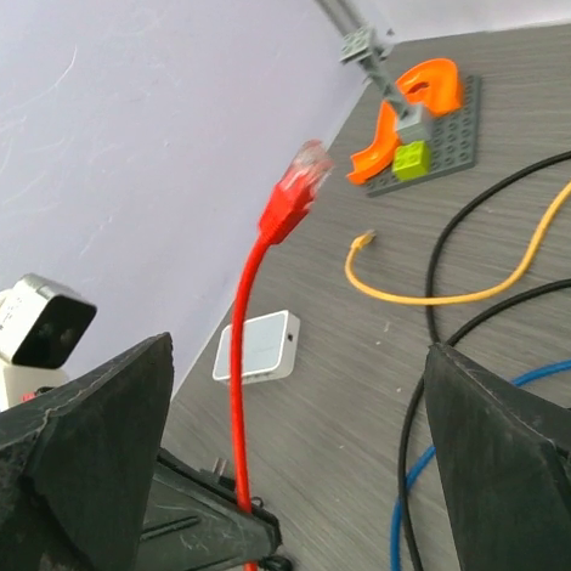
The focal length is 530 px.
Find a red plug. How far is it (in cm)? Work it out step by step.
Location: (294, 193)
Edges: (277, 183), (311, 202)
Span in the image = √((311 - 277)² + (202 - 183)²) = 39 px
True span ≈ 1.4 cm
Depth = focal length · true span / span in the image = 530 · 1.4 / 39 = 19.0 cm
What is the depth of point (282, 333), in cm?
56.2
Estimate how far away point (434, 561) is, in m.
0.375
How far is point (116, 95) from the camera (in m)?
0.604
